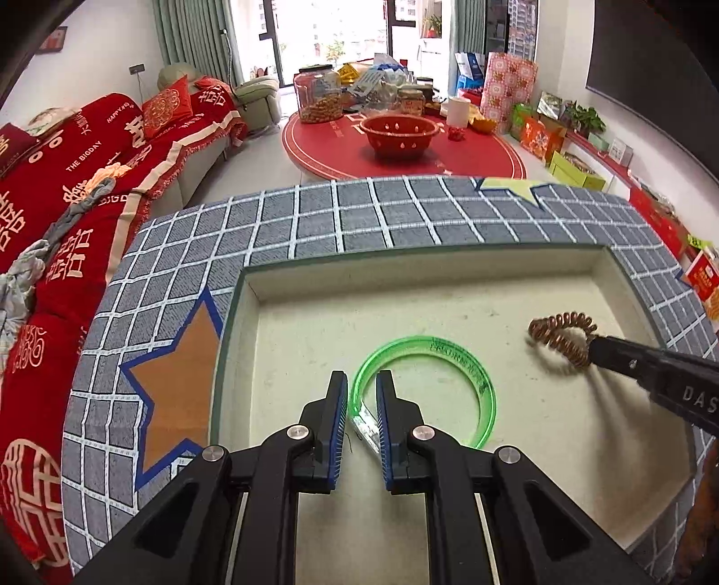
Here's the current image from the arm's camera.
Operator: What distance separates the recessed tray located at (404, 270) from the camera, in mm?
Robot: about 171 millimetres
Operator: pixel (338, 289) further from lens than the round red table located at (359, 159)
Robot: no
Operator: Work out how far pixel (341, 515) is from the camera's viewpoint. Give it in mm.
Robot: about 107 millimetres
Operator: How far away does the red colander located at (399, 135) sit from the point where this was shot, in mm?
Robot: about 483 millimetres
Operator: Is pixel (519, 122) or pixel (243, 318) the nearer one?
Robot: pixel (243, 318)
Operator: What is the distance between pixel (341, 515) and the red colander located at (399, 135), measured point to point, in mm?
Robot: about 594 millimetres
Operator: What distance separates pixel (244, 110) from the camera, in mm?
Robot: about 1591 millimetres
